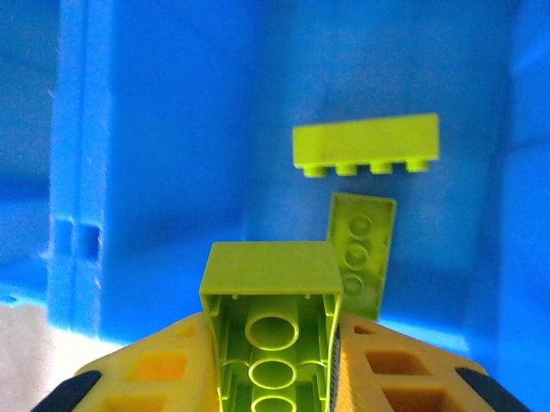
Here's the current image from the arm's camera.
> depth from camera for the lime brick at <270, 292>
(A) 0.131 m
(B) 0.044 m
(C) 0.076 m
(C)
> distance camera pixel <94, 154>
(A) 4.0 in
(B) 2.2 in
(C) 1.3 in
(A)
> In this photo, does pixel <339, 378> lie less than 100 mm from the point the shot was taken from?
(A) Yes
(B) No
(A)
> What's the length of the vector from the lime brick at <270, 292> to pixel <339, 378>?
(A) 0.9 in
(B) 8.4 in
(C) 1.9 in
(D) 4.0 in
(A)
